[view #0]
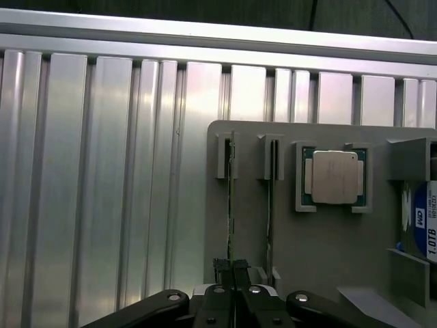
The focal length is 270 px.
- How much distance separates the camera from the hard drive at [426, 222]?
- Roughly 20.1 cm.
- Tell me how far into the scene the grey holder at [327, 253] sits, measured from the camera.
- 22.8 cm, roughly.
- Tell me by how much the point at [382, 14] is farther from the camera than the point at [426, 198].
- Roughly 94.5 cm.
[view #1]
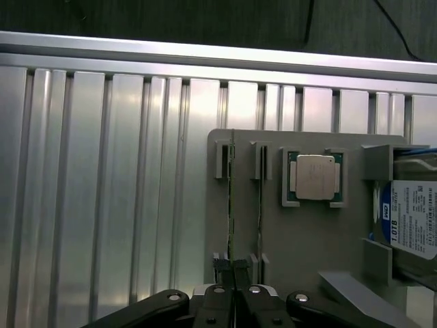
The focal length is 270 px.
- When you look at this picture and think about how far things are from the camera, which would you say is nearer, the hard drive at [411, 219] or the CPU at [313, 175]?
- The hard drive is in front.
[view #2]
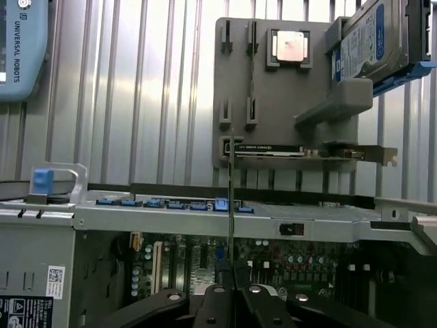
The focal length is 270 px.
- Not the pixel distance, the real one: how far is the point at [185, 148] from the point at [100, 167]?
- Estimated: 12.2 cm.
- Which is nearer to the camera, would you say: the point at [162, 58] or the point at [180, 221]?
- Going with the point at [180, 221].
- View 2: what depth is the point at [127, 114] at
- Maybe 38.2 cm.
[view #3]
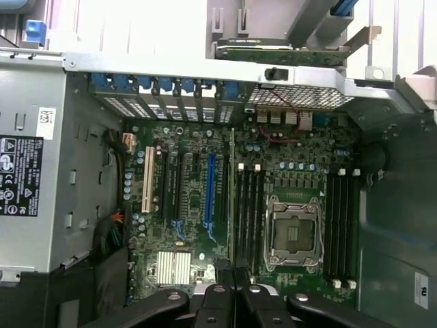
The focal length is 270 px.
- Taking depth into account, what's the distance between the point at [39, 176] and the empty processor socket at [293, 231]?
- It comes to 29.9 cm.
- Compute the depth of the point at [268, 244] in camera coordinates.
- It's 35.8 cm away.
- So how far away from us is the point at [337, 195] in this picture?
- Around 36.8 cm.
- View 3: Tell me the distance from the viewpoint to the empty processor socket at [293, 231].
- Looks like 36.3 cm.
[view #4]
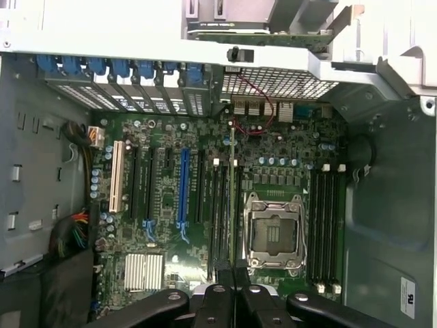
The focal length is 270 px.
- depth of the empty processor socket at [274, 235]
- It's 33.7 cm away.
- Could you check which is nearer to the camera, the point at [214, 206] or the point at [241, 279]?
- The point at [241, 279], by the look of it.
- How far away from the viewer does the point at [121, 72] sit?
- Estimated at 22.5 cm.
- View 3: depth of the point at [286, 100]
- Depth: 31.2 cm.
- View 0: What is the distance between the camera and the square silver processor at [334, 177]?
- Somewhere near 21.7 cm.
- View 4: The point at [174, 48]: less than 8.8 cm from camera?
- No
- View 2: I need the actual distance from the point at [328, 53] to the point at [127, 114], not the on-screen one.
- Estimated: 30.1 cm.
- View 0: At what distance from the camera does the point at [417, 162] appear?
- Roughly 20.4 cm from the viewpoint.
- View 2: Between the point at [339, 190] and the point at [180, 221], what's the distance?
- roughly 27.3 cm
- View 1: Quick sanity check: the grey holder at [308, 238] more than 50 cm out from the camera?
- No
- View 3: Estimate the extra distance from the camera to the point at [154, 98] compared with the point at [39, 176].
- 5.7 cm.
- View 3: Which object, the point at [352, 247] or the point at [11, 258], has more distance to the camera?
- That would be the point at [352, 247].
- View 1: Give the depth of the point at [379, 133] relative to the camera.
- The depth is 27.8 cm.
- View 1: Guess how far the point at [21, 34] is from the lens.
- Maybe 27.3 cm.
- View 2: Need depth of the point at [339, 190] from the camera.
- Close to 39.0 cm.
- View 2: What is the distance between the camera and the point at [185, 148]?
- About 38.2 cm from the camera.
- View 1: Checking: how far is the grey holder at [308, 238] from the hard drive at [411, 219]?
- Just about 8.9 cm.
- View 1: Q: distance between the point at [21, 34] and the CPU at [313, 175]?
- 32.7 cm or so.
